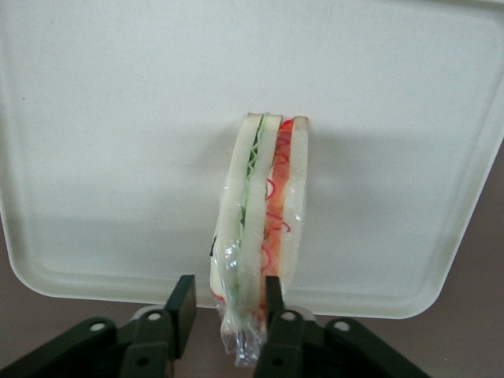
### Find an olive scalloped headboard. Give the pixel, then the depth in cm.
I can't see the olive scalloped headboard here.

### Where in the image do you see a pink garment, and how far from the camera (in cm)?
I don't see the pink garment anywhere in the frame.

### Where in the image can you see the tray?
(x=118, y=142)

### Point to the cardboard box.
This image doesn't seem to have a cardboard box in it.

